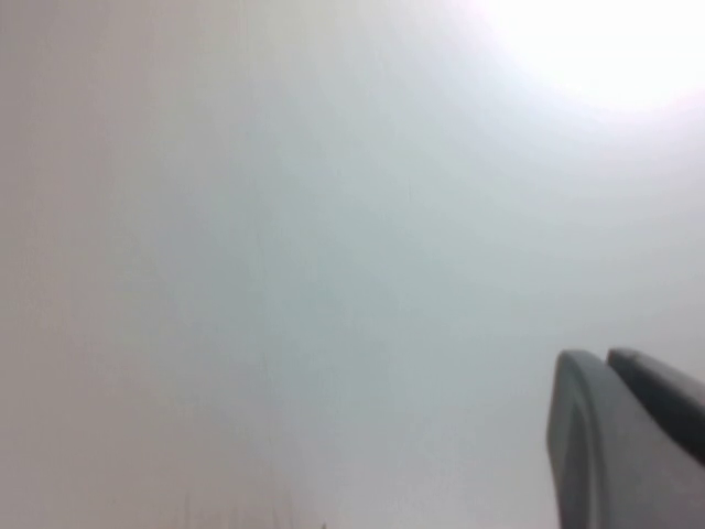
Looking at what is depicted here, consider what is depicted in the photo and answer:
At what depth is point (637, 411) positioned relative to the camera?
0.312ft

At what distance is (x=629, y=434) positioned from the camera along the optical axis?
0.087 metres

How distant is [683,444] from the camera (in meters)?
0.089

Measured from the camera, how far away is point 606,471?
7.9 centimetres
